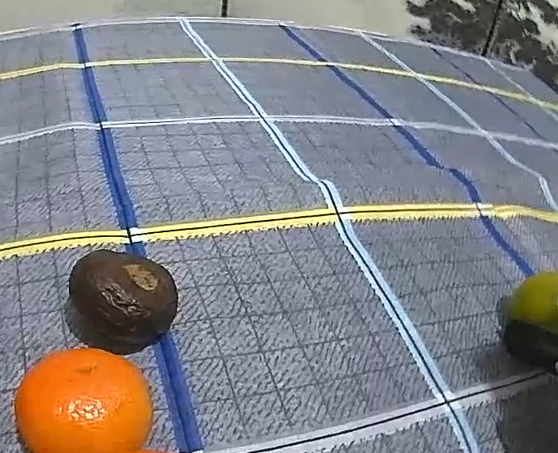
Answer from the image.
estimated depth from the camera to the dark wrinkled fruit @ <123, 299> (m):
0.154
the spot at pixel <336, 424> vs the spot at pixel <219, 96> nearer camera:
spot at pixel <336, 424>
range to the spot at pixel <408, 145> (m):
0.344
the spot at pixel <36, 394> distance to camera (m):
0.116
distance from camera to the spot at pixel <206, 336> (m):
0.180
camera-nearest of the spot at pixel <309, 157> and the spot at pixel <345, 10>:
spot at pixel <309, 157>
